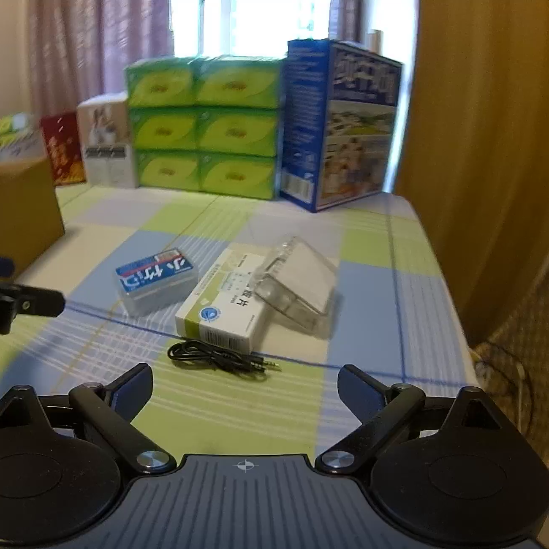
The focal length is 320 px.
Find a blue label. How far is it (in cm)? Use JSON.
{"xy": [156, 277], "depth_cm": 30.7}
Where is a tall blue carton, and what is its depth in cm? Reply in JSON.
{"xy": [343, 123], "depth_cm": 41.3}
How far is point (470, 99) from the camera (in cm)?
40.3
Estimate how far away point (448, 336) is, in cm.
28.7
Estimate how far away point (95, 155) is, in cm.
53.4
